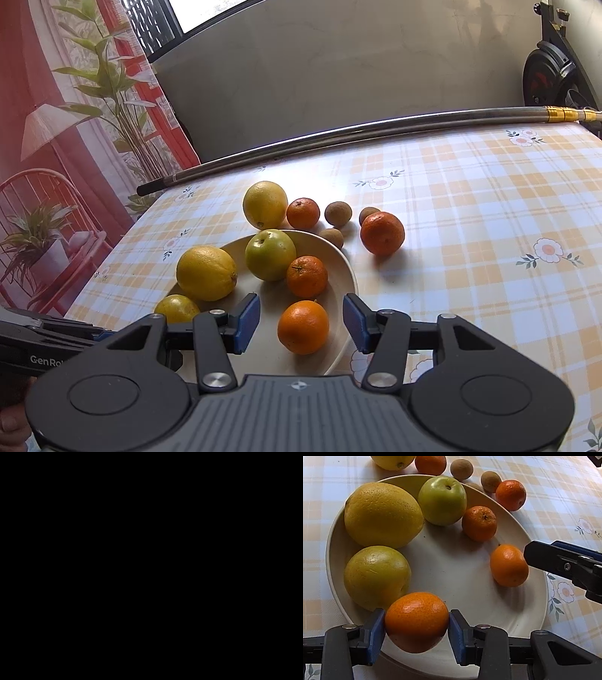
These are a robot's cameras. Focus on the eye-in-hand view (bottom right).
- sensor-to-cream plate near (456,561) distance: 10 inches.
